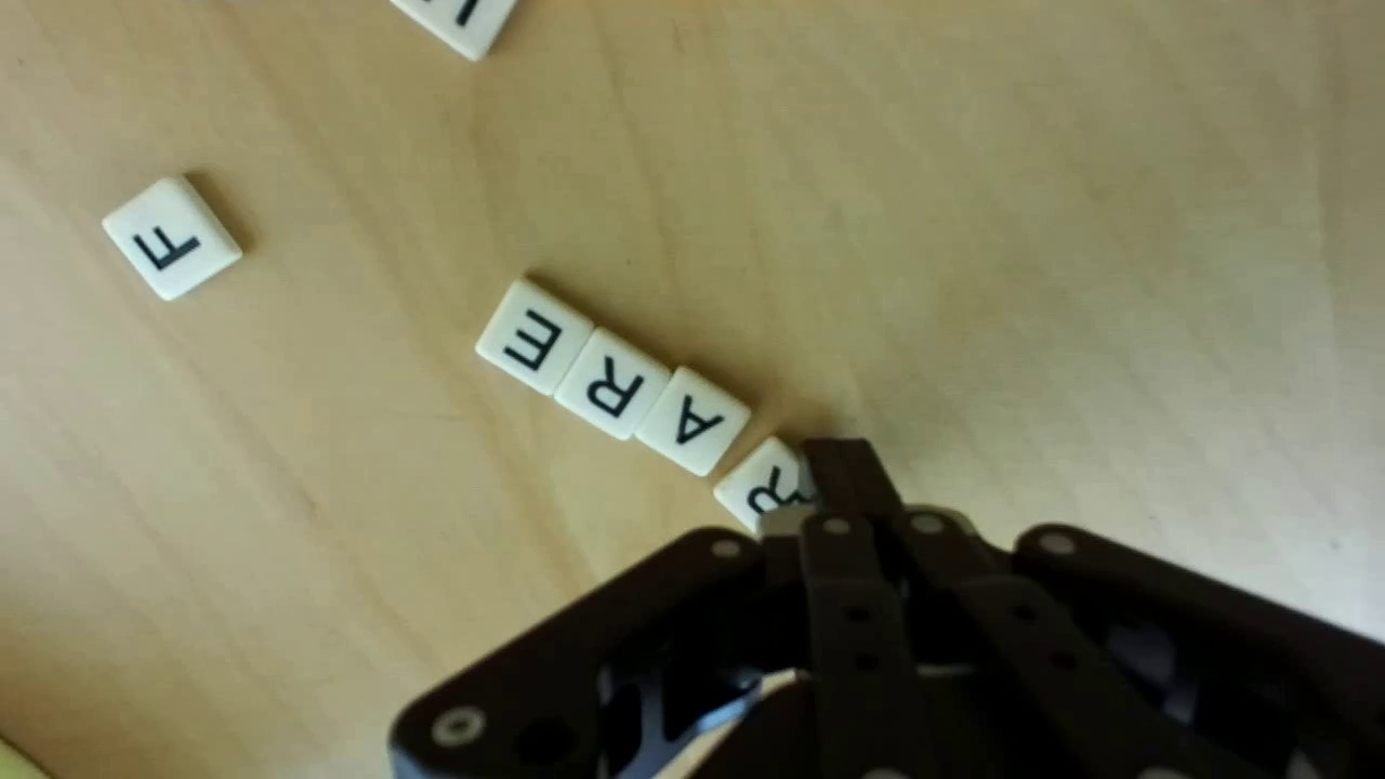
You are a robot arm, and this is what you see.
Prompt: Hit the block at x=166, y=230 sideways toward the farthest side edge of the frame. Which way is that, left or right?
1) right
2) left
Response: 1

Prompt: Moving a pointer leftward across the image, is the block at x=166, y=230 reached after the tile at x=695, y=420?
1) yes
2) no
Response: 1

